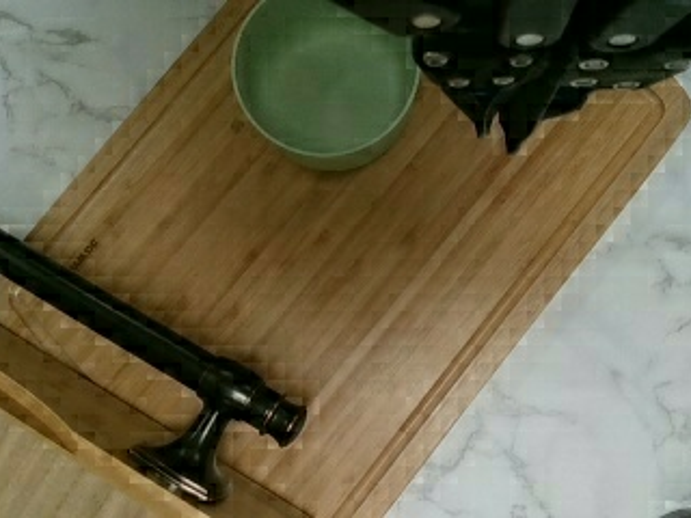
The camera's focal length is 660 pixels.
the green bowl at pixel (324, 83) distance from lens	44.8 cm
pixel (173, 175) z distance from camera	45.3 cm
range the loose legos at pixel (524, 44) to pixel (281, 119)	not found
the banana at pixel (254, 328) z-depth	banana not visible
